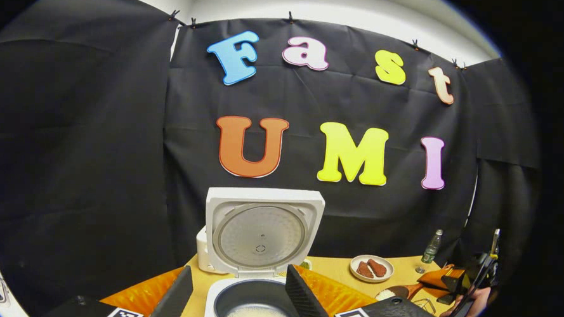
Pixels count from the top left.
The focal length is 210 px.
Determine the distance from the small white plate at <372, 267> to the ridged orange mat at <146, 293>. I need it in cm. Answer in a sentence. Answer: As the crow flies, the small white plate at <372, 267> to the ridged orange mat at <146, 293> is 77.4 cm.
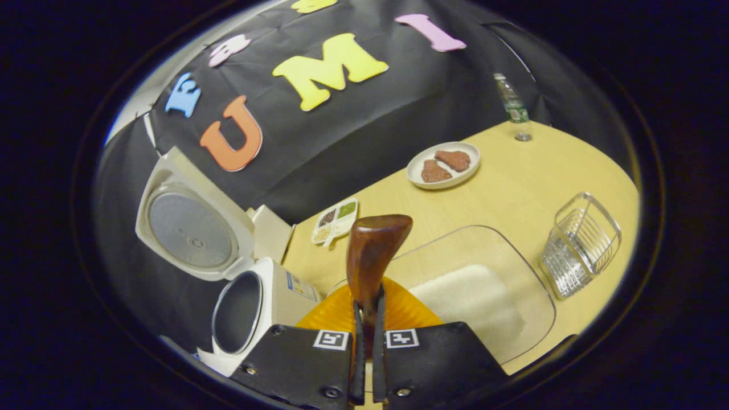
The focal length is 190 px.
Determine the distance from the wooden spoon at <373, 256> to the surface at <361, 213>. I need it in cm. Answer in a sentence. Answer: As the crow flies, the wooden spoon at <373, 256> to the surface at <361, 213> is 41.5 cm.
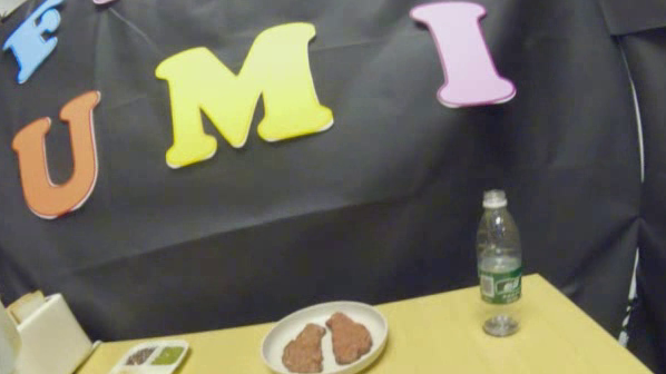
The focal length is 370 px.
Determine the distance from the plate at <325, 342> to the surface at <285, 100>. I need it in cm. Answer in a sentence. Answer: As the crow flies, the plate at <325, 342> to the surface at <285, 100> is 52.4 cm.
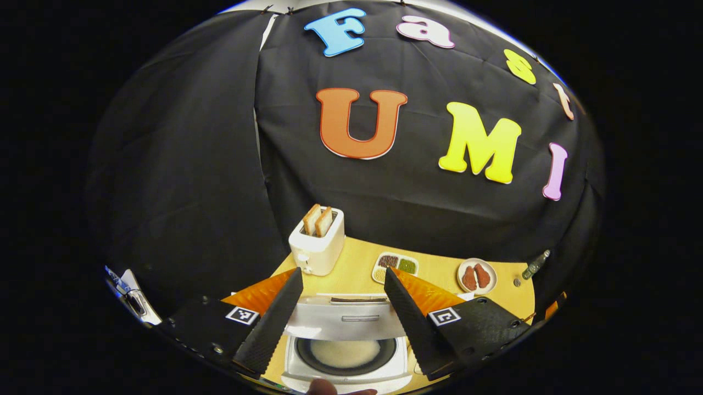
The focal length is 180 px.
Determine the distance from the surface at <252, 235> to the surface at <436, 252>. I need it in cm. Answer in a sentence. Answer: As the crow flies, the surface at <252, 235> to the surface at <436, 252> is 81.8 cm.
